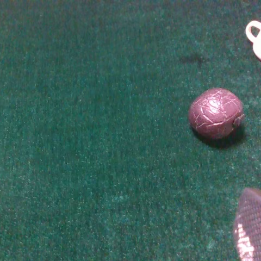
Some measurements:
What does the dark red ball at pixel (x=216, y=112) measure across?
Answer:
around 6.0 centimetres
